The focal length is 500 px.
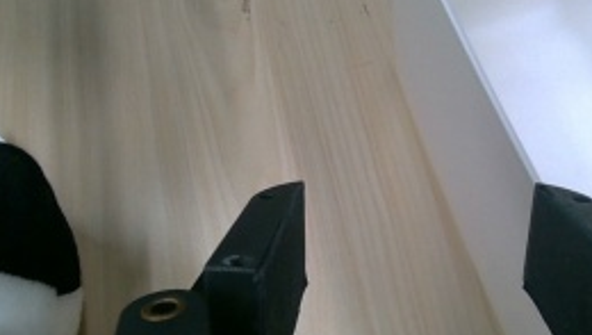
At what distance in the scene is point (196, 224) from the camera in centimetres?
30.3

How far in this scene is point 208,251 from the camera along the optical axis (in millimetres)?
295

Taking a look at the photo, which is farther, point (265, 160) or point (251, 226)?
point (265, 160)

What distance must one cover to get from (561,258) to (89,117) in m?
0.327

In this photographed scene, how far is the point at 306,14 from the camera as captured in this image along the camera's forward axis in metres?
0.354

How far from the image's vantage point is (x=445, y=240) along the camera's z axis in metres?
0.270

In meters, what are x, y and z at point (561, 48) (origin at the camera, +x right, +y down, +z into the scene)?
(0.175, -0.079, 0.308)

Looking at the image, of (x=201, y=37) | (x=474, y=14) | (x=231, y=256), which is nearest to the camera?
(x=231, y=256)

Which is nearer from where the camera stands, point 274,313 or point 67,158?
point 274,313

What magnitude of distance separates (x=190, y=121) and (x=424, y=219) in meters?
0.163

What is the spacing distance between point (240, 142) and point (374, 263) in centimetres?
11.5

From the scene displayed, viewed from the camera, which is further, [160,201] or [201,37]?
[201,37]

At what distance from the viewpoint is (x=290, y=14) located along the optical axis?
0.357 m

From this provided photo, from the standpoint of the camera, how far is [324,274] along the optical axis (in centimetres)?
27.6

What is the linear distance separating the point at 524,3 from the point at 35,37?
1.134 ft

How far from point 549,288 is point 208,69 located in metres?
0.297

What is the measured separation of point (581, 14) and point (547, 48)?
0.127 ft

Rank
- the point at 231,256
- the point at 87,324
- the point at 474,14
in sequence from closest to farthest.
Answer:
the point at 231,256, the point at 87,324, the point at 474,14

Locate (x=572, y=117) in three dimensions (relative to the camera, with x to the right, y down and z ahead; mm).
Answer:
(171, -31, 286)

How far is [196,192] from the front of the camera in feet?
1.023

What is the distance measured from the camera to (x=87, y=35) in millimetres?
379

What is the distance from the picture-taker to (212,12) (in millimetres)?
369

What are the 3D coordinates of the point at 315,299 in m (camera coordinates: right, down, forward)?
(0.011, 0.073, 0.272)
